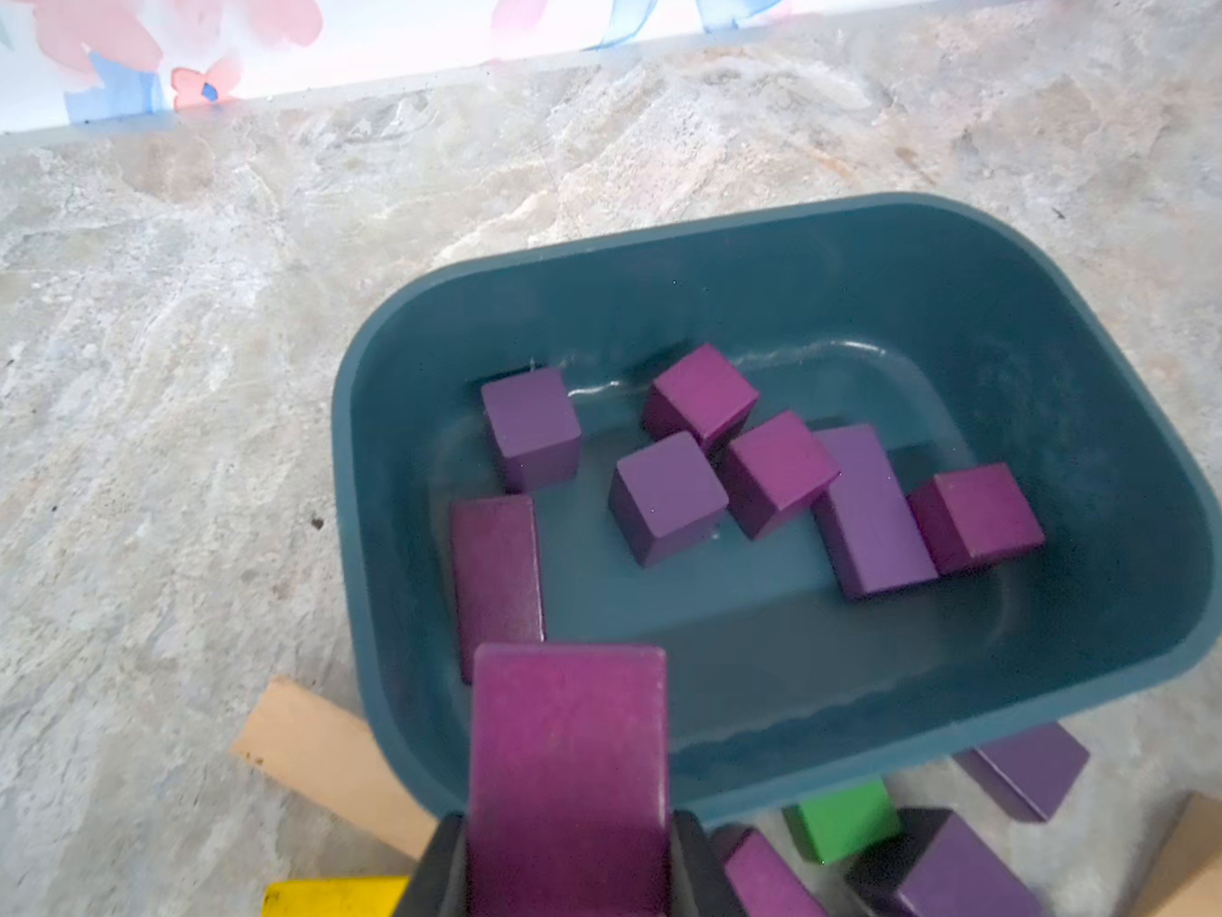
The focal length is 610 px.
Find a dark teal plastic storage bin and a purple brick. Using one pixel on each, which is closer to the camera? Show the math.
Dark teal plastic storage bin: pixel (895, 315), depth ≈ 24.8 cm
Purple brick: pixel (877, 548), depth ≈ 21.3 cm
Depths: 21.3 < 24.8
Closer to the camera: purple brick
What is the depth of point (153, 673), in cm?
20.5
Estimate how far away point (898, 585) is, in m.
0.211
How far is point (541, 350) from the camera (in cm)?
22.8
